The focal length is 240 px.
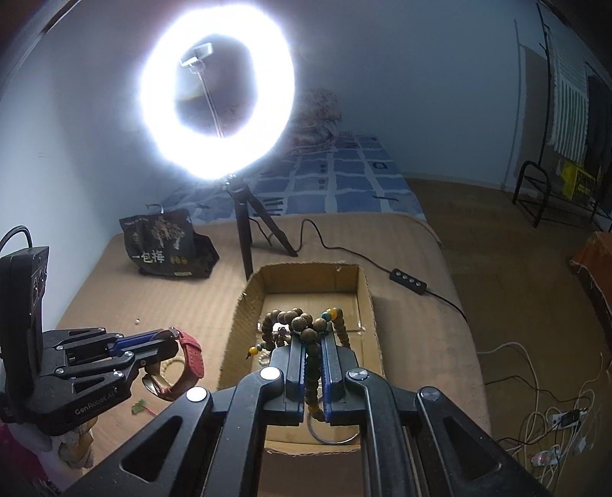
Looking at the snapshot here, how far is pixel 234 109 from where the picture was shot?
25.9 centimetres

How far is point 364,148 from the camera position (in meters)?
1.081

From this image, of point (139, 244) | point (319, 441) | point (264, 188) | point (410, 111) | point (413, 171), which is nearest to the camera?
point (319, 441)

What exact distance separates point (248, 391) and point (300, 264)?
0.295 metres

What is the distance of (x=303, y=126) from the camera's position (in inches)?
36.70

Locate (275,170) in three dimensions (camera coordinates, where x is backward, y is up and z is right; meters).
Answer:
(-0.908, 0.394, -0.136)

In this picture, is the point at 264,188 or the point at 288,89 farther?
the point at 264,188

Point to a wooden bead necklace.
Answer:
[302, 325]

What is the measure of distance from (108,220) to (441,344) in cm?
98.6

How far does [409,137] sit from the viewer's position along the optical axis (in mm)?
1312

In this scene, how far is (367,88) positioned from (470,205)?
3.245ft

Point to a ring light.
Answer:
(218, 96)

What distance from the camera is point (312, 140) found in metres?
0.991

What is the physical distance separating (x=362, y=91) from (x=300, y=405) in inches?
62.89

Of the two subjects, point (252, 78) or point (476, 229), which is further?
point (476, 229)

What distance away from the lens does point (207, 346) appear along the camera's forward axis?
334mm

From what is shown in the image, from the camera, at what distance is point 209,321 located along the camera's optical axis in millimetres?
371

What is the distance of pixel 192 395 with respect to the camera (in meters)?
0.063

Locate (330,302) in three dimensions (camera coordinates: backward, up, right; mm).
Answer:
(-371, -58, 35)
